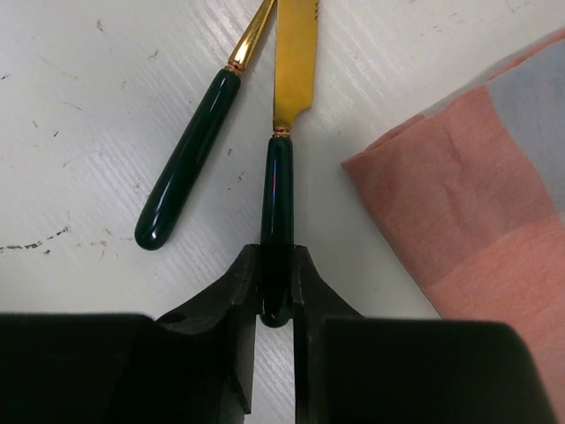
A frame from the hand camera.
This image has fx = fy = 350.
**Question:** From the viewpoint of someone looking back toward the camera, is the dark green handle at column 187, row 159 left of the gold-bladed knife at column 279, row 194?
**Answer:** No

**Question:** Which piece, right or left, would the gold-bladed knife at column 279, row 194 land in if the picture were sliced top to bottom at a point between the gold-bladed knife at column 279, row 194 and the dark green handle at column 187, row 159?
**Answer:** Right

